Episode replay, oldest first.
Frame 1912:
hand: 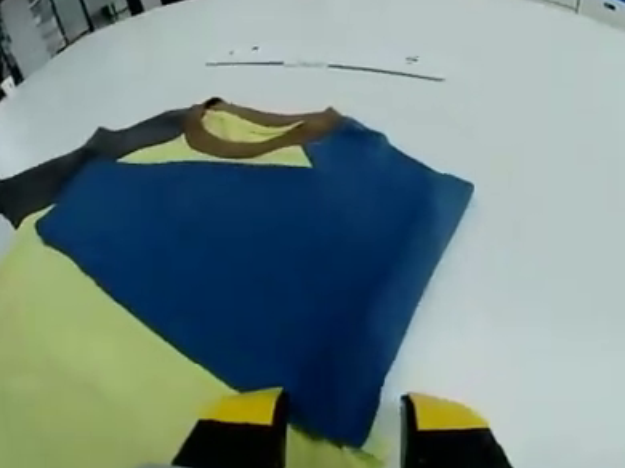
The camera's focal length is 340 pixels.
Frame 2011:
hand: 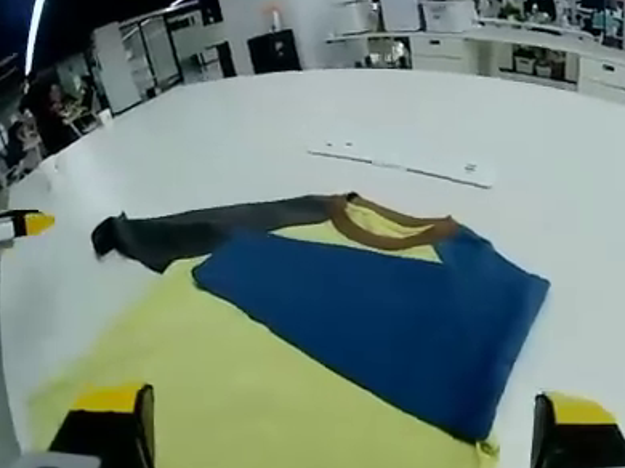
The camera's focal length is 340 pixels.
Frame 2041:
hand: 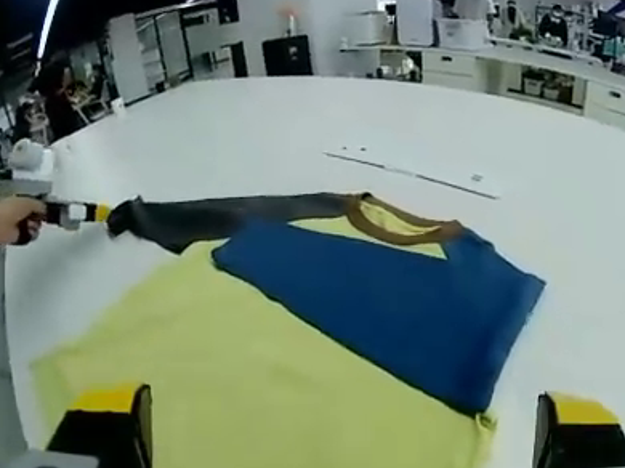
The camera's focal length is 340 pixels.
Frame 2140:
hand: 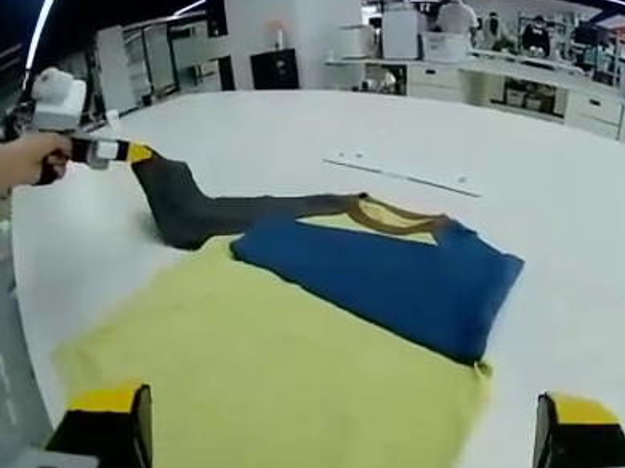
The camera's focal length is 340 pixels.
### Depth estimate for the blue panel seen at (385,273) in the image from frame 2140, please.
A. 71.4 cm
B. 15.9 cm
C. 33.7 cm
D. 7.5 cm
C

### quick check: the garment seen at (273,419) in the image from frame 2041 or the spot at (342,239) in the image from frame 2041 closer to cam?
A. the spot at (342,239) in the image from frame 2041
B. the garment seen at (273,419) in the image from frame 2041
B

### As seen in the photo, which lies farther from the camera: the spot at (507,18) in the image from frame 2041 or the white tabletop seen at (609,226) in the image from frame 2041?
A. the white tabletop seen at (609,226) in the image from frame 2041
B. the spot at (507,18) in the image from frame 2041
B

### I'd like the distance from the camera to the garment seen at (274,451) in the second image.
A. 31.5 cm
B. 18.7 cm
B

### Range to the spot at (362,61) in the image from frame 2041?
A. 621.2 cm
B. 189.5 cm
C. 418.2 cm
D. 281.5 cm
D

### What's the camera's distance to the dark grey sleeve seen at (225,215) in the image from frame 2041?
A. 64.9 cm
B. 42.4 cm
B

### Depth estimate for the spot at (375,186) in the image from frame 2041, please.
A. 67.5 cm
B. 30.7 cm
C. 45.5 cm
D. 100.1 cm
C

